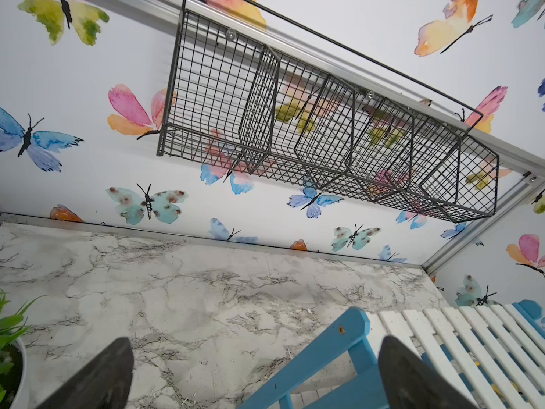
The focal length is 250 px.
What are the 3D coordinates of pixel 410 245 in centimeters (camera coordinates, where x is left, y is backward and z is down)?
(-42.3, -81.4, 12.0)

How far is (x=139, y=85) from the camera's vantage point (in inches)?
14.15

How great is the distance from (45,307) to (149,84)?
0.349 m

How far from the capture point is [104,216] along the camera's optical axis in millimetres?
475

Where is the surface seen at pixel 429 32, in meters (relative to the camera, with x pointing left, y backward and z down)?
(-0.245, -0.418, -0.255)

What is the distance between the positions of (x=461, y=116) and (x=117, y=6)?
2.042 ft

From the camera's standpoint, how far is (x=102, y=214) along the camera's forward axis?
471 millimetres

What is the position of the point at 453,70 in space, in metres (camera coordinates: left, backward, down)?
(-0.317, -0.472, -0.222)

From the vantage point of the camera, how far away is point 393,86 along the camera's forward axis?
45.3cm

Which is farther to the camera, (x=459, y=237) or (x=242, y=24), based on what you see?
(x=459, y=237)

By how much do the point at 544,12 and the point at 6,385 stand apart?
86.1 centimetres

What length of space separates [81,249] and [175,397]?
0.286 meters

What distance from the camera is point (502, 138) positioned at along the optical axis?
2.002 feet

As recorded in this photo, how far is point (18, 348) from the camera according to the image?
8.90 inches

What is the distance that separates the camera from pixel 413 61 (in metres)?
0.440

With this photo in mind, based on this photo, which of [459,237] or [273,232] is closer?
[273,232]

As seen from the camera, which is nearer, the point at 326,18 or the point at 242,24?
the point at 242,24

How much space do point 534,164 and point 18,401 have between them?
101.5 centimetres

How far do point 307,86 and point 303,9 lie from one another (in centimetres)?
9.6

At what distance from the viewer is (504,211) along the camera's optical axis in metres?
0.763

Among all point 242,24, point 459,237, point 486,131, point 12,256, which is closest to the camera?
point 242,24

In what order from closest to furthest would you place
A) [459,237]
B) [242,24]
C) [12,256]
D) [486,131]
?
[242,24] → [12,256] → [486,131] → [459,237]

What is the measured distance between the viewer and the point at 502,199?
0.758m
